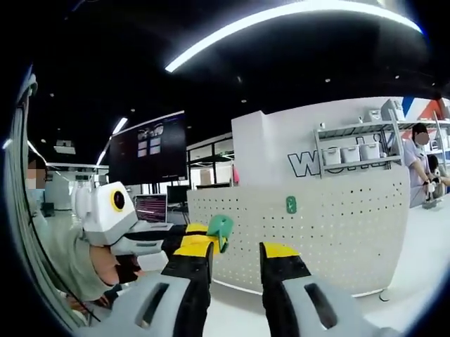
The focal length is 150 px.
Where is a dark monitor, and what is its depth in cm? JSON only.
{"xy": [177, 193], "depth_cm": 279.0}
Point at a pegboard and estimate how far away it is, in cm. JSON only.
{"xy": [346, 228], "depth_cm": 26.0}
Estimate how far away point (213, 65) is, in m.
1.85
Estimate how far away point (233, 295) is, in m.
0.37
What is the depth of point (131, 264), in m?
0.11
